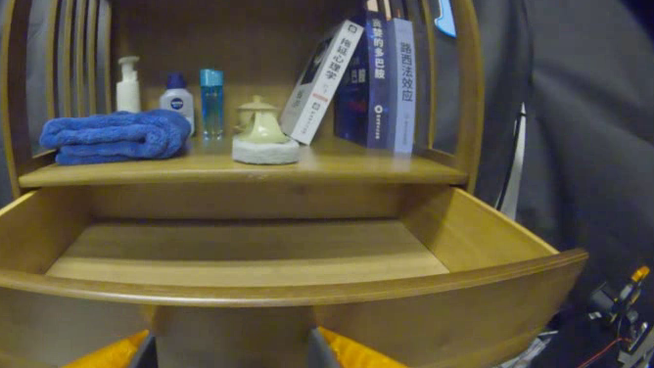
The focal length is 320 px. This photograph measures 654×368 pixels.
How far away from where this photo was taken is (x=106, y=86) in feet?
1.549

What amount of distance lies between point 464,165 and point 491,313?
0.833 ft

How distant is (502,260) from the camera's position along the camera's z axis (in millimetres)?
280

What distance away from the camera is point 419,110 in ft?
1.574

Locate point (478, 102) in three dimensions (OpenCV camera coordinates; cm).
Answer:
(19.5, -11.7, 35.6)

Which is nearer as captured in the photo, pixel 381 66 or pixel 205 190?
pixel 205 190

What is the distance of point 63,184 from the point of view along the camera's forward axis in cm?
25.0

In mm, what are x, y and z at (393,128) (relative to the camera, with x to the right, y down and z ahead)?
(109, -101, 500)

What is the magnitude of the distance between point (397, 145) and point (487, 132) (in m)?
0.607

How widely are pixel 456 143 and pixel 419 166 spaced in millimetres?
67

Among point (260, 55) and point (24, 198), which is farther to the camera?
point (260, 55)

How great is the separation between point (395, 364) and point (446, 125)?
84.5 centimetres

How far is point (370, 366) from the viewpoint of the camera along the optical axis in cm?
10.6

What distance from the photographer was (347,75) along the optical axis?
0.568m

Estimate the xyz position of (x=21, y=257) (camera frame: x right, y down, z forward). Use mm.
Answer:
(-305, 81, 206)

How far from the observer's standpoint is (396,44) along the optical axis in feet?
1.494

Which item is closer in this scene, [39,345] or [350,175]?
[39,345]

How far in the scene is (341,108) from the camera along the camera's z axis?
61.5 cm

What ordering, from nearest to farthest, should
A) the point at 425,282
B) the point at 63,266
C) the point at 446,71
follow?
the point at 425,282, the point at 63,266, the point at 446,71

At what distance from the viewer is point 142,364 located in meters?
0.090

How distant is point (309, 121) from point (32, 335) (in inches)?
18.15

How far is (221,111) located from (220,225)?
9.75 inches

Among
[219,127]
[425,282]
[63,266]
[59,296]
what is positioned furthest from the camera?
[219,127]
